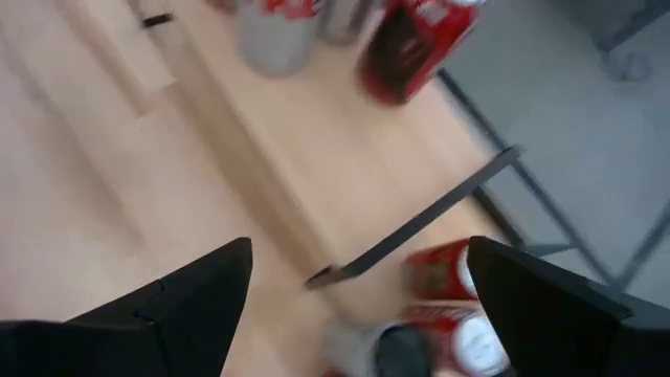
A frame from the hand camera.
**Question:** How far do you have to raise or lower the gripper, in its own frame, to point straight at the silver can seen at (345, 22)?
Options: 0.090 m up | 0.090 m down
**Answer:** 0.090 m up

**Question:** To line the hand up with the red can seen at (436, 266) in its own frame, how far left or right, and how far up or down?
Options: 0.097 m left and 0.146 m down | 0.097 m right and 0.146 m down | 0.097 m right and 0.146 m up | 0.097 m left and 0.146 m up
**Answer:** 0.097 m right and 0.146 m down

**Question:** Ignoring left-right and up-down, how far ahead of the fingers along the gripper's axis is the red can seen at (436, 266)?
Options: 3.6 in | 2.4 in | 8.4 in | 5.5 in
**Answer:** 8.4 in

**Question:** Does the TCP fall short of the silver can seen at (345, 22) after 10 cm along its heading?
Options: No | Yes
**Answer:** Yes

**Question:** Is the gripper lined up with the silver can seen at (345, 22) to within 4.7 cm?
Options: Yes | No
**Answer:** No

